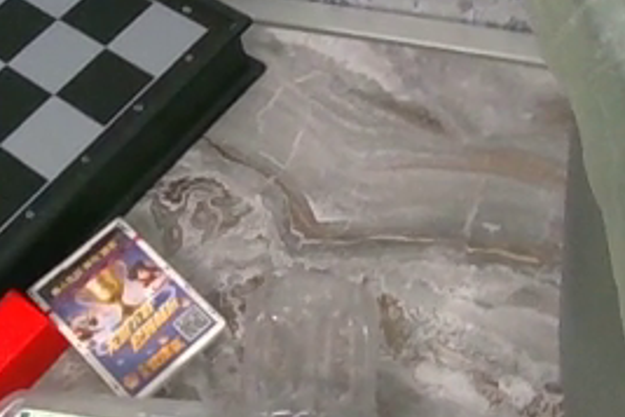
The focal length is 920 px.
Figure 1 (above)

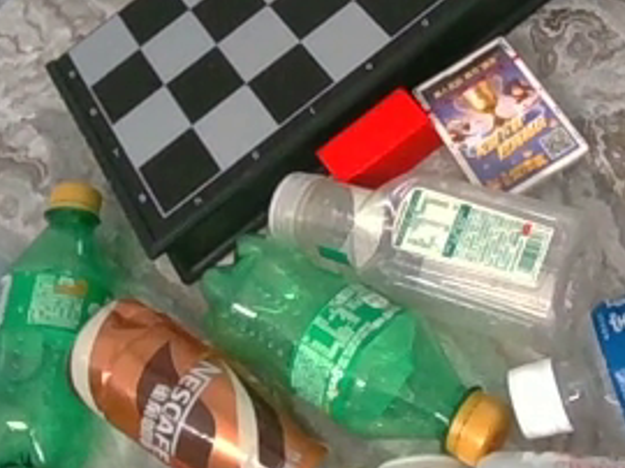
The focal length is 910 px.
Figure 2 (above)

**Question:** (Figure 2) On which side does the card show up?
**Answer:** right

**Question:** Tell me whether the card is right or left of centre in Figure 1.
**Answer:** left

